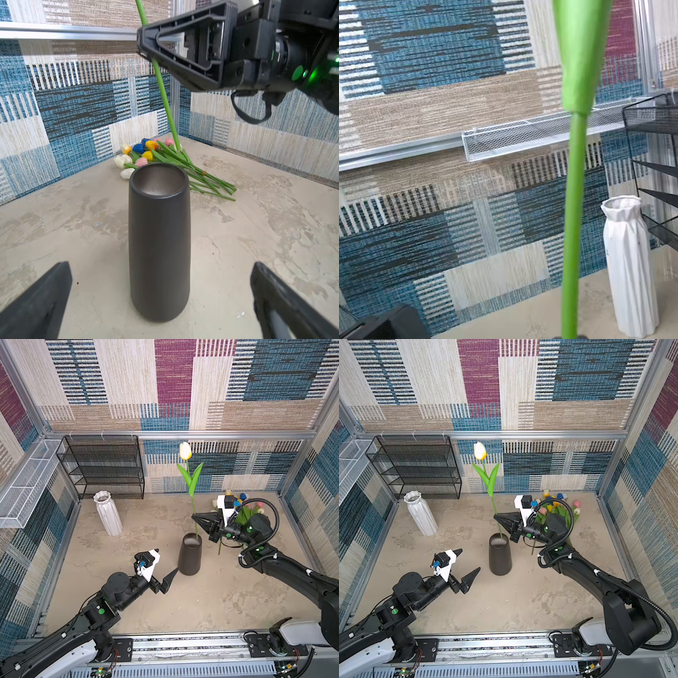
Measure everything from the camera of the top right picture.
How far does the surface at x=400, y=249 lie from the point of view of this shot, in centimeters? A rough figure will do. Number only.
72
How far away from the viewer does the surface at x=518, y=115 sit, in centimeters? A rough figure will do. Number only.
71
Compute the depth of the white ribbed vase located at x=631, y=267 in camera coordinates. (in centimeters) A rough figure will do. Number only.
45
